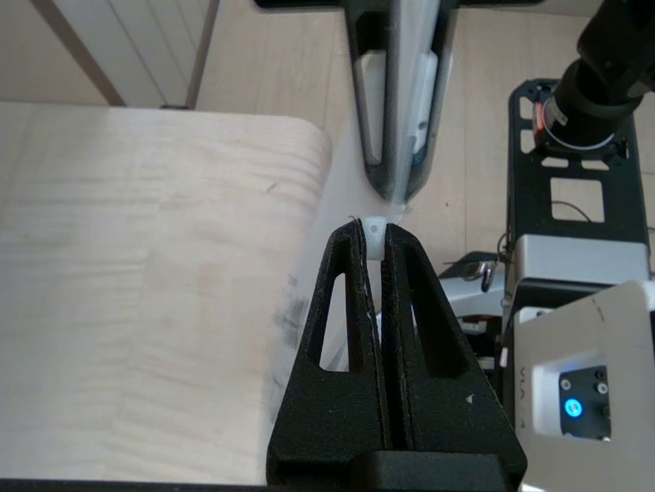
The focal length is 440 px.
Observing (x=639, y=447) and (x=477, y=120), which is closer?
(x=639, y=447)

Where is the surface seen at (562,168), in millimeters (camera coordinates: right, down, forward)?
(288, -95, 536)

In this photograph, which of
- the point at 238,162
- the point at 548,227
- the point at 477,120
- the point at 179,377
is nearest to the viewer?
the point at 179,377

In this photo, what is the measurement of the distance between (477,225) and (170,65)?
89.2 centimetres

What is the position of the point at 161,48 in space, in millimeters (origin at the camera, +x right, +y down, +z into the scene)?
(-397, -473, 1066)

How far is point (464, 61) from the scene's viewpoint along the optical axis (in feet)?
4.42

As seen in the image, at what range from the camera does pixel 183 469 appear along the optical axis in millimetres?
300

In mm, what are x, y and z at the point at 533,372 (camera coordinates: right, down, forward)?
(204, 125, 432)

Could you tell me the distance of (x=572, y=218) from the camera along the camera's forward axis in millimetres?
523

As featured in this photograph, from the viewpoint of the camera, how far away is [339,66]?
1.36 metres

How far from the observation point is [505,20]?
55.11 inches

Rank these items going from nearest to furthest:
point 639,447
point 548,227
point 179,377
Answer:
1. point 639,447
2. point 179,377
3. point 548,227

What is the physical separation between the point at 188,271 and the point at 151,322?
0.05 m

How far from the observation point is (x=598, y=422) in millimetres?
457

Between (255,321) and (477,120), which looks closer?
(255,321)

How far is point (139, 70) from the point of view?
0.97 meters

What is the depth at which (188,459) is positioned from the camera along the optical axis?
11.91 inches

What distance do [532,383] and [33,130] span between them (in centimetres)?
51.3

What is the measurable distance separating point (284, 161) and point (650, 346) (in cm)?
28.3

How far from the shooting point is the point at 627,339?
27.2 centimetres

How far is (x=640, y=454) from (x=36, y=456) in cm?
38.0

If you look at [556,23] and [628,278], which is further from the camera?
[556,23]

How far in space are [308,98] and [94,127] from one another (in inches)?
39.82
